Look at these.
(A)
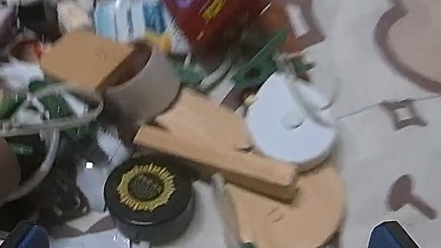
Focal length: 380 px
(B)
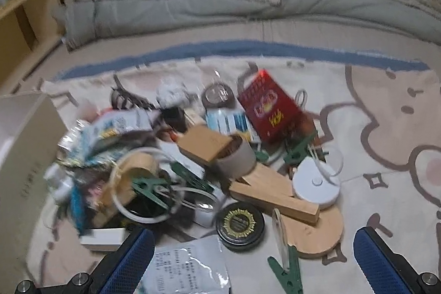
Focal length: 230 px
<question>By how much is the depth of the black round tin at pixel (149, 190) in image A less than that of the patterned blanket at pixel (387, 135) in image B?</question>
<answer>7.3 cm</answer>
